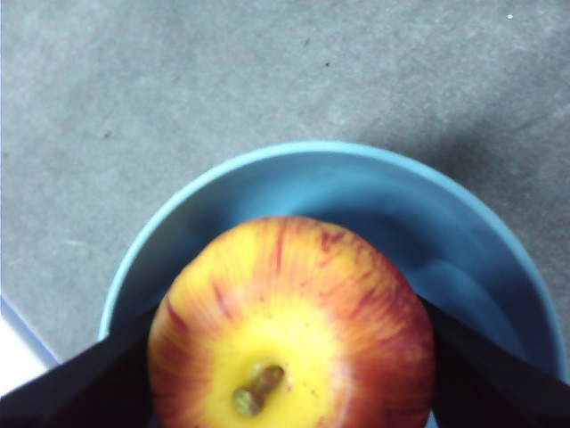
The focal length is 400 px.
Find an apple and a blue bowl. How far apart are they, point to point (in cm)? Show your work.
Apple: pixel (291, 325), depth ≈ 8.5 cm
Blue bowl: pixel (458, 254), depth ≈ 11.6 cm
Offset across the image ≈ 4.9 cm
Depth offset = 11.6 - 8.5 = 3.1 cm
Straight-line distance = √(offset across the image² + depth offset²) = √(4.9² + 3.1²) = 5.8 cm
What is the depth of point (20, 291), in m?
0.180
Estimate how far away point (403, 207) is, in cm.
12.0
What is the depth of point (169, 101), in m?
0.172
